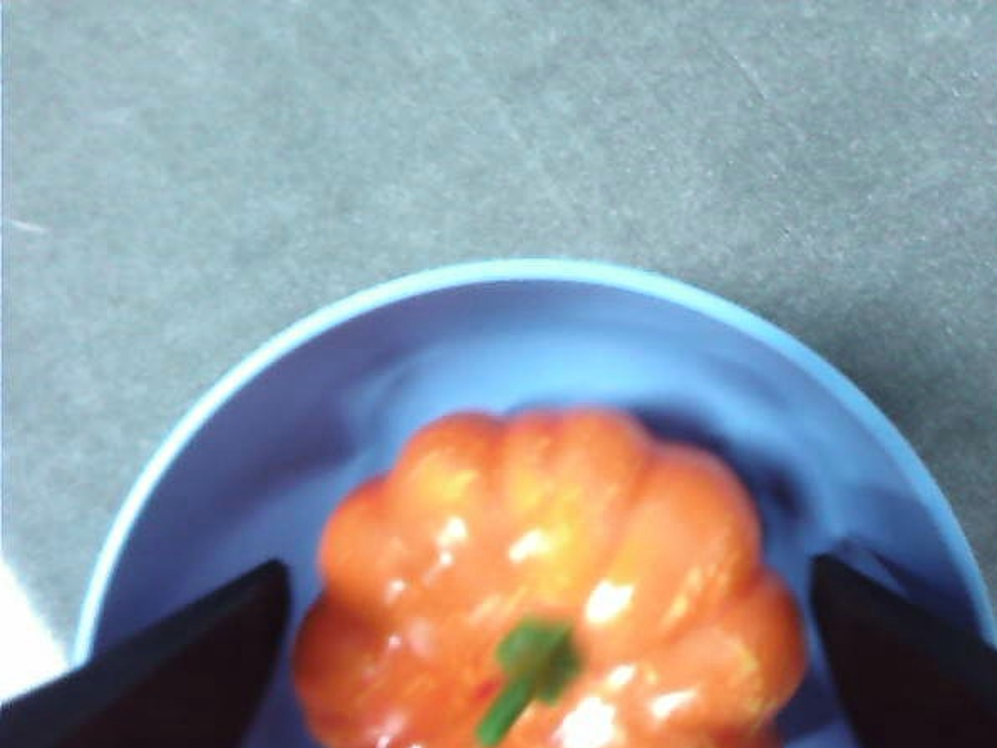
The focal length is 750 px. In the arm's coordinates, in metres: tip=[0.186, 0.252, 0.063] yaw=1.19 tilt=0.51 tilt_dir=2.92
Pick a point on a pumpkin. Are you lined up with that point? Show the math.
Pumpkin: at (547, 614)
Where the gripper would land: (555, 581)
Offset right in the picture ≈ 0.000 m
Offset up in the picture ≈ -0.002 m
Picture right, in the arm's axes = (cos(yaw), sin(yaw)) = (cos(1.19), sin(1.19)) = (0.372, 0.928)
Picture up, in the arm's axes = (-sin(yaw), cos(yaw)) = (-0.928, 0.372)
Move = offset right * picture right + offset up * picture up = 0.000 * (0.372, 0.928) + (-0.002) * (-0.928, 0.372) = (0.002, -0.001) m
Goal = tip + move = (0.186, 0.252) + (0.002, -0.001) = (0.188, 0.251) m
Distance to move = sqrt(0.002^2 + (-0.001)^2) = 0.002 m
Lined up (within 0.02 m)? 0.002 < 0.02, so yes
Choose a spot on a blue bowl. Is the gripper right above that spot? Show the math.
Blue bowl: at (216, 453)
Where the gripper would land: (555, 581)
Offset right in the picture ≈ -0.052 m
Offset up in the picture ≈ 0.020 m
Picture right, in the arm's axes = (cos(yaw), sin(yaw)) = (cos(1.19), sin(1.19)) = (0.372, 0.928)
Picture up, in the arm's axes = (-sin(yaw), cos(yaw)) = (-0.928, 0.372)
Move = offset right * picture right + offset up * picture up = -0.052 * (0.372, 0.928) + 0.020 * (-0.928, 0.372) = (-0.038, -0.041) m
Goal = tip + move = (0.186, 0.252) + (-0.038, -0.041) = (0.148, 0.211) m
Distance to move = sqrt((-0.038)^2 + (-0.041)^2) = 0.056 m
Lined up (within 0.02 m)? 0.056 >= 0.02, so no
